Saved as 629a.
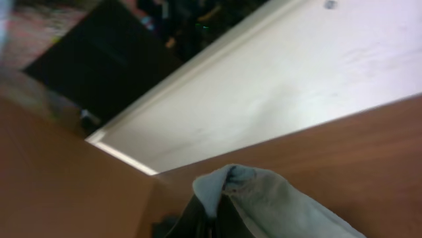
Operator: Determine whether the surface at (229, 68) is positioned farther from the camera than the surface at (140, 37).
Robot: No
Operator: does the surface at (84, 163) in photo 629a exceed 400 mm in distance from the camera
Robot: Yes
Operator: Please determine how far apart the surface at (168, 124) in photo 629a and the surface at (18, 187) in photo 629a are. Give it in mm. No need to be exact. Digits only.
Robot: 572
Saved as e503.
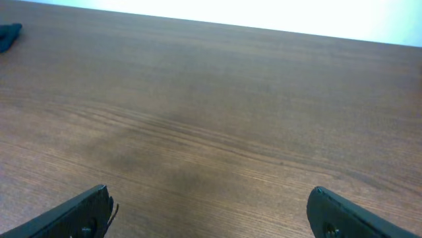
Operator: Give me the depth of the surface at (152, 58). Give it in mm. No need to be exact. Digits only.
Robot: 448
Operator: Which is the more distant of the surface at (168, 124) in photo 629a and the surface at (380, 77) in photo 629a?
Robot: surface at (168, 124) in photo 629a
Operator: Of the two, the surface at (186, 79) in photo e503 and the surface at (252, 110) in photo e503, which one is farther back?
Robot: surface at (186, 79) in photo e503
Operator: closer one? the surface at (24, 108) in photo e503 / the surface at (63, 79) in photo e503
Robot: surface at (24, 108) in photo e503
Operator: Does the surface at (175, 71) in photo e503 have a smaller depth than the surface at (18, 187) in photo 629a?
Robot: Yes
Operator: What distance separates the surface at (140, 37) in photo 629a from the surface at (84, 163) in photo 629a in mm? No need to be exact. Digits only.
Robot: 885
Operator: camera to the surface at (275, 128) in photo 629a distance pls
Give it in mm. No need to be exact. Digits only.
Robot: 721
